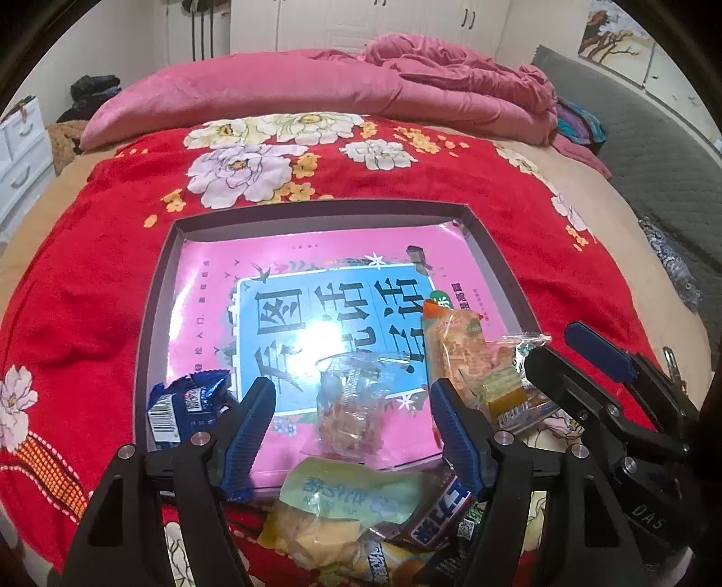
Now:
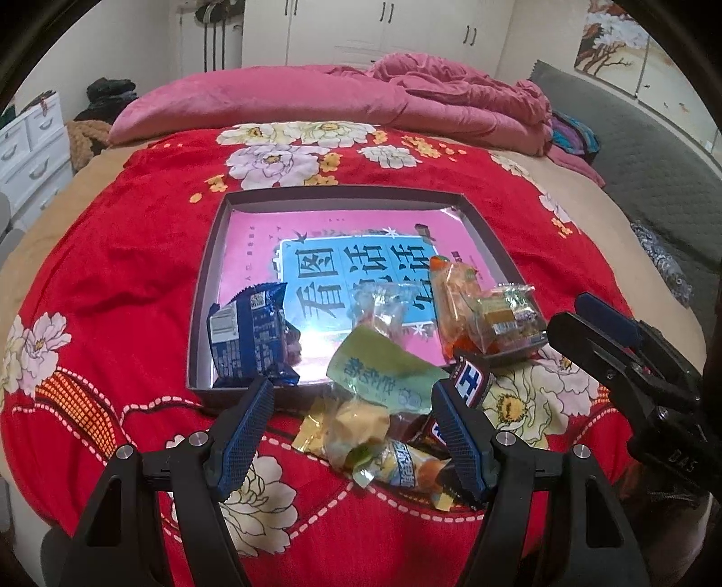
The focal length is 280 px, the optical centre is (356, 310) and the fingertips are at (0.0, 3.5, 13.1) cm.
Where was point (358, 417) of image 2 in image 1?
[319, 543]
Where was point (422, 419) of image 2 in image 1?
[400, 525]
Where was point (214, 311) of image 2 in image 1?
[155, 396]
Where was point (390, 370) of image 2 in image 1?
[361, 484]
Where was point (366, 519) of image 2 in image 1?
out of view
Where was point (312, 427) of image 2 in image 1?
[275, 529]
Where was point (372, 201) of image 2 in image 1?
[354, 217]
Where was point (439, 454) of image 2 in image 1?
[419, 549]
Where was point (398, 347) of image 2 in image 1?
[367, 466]
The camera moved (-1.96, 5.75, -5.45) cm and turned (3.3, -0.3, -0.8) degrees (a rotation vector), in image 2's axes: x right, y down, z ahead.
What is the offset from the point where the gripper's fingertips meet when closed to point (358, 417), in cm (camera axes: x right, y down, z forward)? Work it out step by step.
Match in image 1: (319, 543)
Lens distortion: too large to triangulate
Estimated depth: about 14.5 cm
Right of the camera: about 0.2 cm
Down from the camera: about 5.9 cm
Offset = (right, down, depth) - fingertips = (0.2, 5.9, 14.5) - (0.0, 3.5, 13.1) = (0.2, 2.4, 1.4) cm
Between the fingers? no
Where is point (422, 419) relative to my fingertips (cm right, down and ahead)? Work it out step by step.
Match in image 1: (400, 525)
Lens distortion: too large to triangulate
Estimated depth: about 17.3 cm
Right of the camera: about 4.4 cm
Down from the camera: about 7.3 cm
Offset = (right, down, depth) - fingertips = (4.4, 7.3, 17.3) - (0.0, 3.5, 13.1) = (4.4, 3.8, 4.2) cm
Between the fingers? no
